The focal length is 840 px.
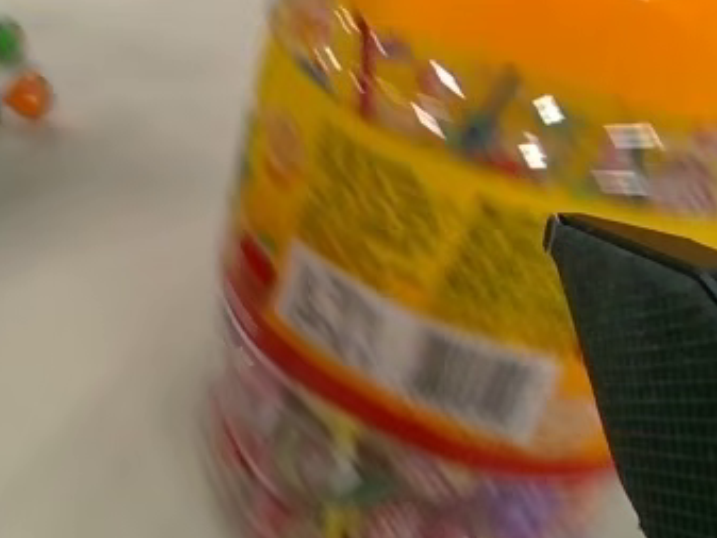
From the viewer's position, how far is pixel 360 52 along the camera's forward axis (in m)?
0.174

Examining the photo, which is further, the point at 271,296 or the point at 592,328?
the point at 271,296

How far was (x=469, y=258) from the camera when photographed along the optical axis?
182 millimetres

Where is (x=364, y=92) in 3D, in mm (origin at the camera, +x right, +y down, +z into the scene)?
(1, -38, 177)

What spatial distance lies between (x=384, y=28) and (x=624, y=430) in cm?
10.1

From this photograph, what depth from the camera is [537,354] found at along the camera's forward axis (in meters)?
0.192

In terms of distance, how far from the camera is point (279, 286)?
0.214 m

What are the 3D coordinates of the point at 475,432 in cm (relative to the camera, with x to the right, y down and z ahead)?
(2.7, 3.8, 20.7)

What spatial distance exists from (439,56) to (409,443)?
3.85 inches

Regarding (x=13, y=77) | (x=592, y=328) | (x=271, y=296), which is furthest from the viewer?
(x=13, y=77)

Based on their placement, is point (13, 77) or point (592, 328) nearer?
point (592, 328)

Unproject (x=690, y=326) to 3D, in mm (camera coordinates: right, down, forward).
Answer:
(29, 5, 80)

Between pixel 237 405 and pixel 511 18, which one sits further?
pixel 237 405

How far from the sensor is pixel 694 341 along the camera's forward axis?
80mm

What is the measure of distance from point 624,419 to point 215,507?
219 mm

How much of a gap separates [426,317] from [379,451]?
4.6cm

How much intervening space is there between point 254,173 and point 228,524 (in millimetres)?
130

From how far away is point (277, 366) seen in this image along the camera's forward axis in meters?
0.230

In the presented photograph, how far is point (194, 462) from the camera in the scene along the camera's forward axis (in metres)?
0.299

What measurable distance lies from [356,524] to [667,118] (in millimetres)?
137

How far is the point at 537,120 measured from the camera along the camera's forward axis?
0.163 metres

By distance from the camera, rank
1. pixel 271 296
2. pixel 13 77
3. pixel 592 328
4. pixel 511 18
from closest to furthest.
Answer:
pixel 592 328 → pixel 511 18 → pixel 271 296 → pixel 13 77

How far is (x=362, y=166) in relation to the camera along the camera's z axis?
0.603ft
